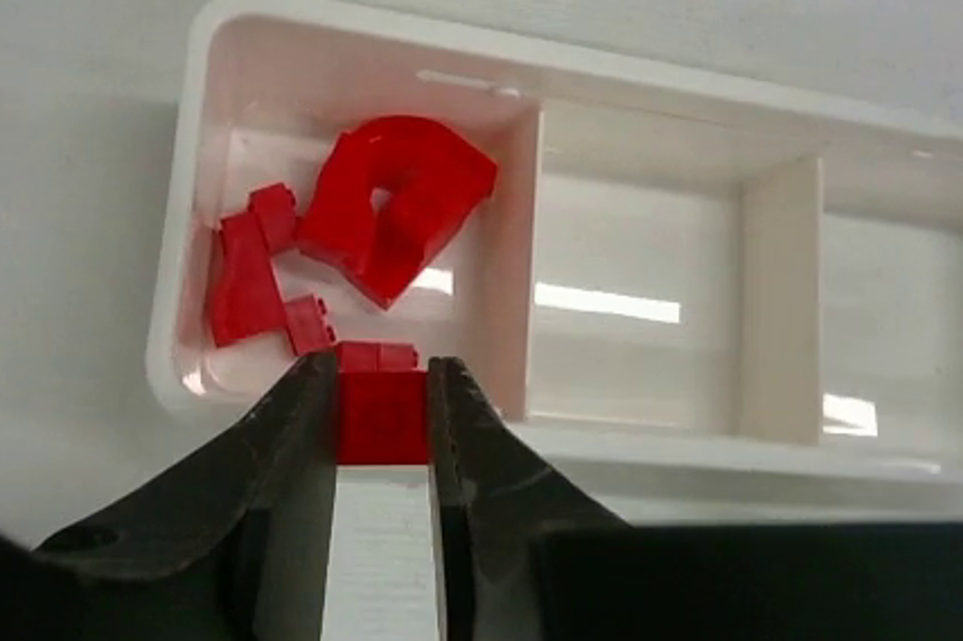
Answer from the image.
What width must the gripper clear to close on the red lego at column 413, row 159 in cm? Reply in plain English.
The red lego at column 413, row 159 is approximately 3.9 cm in width.
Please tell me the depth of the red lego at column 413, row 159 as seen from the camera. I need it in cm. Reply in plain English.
The red lego at column 413, row 159 has a depth from the camera of 24.0 cm.
